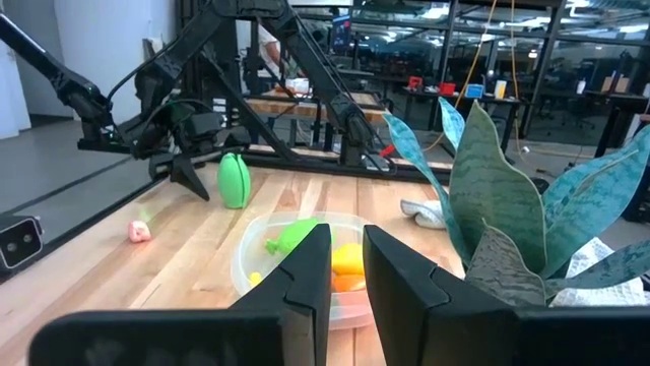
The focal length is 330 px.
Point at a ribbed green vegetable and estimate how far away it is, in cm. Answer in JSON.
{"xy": [234, 180], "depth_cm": 51.9}
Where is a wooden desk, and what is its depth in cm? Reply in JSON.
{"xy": [133, 295], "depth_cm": 34.2}
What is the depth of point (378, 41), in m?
3.76
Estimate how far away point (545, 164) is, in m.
3.30
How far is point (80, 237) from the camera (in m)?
0.43
